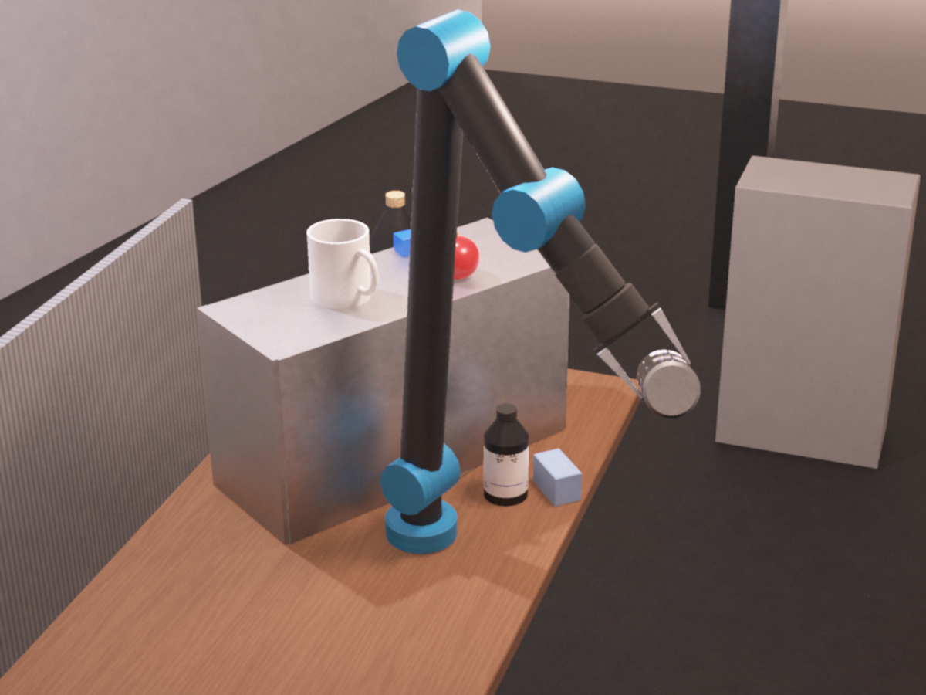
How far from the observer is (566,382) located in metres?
2.468

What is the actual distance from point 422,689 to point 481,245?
738 millimetres

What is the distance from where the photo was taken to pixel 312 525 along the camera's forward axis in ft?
7.354

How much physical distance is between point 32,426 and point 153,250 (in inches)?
16.38

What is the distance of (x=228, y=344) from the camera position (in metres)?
2.184

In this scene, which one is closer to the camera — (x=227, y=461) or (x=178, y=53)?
(x=227, y=461)

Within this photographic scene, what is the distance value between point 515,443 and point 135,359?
76.0cm

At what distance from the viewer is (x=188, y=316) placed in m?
2.850

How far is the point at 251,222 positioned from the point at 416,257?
3.709 metres

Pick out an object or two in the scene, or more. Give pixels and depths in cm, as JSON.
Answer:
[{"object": "can", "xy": [667, 384], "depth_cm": 182.8}, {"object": "bottle", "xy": [505, 459], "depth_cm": 227.6}]

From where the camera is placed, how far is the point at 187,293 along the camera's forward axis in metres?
2.830

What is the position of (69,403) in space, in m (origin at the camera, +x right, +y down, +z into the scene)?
(-0.616, 0.088, 2.507)

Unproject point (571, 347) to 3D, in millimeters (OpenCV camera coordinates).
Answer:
(324, 1, 4787)

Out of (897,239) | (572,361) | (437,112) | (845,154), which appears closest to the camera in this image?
(437,112)

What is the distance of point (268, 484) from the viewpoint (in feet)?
7.256

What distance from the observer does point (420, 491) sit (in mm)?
2153

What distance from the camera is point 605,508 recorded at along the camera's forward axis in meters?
4.016

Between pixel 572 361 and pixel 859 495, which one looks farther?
pixel 572 361
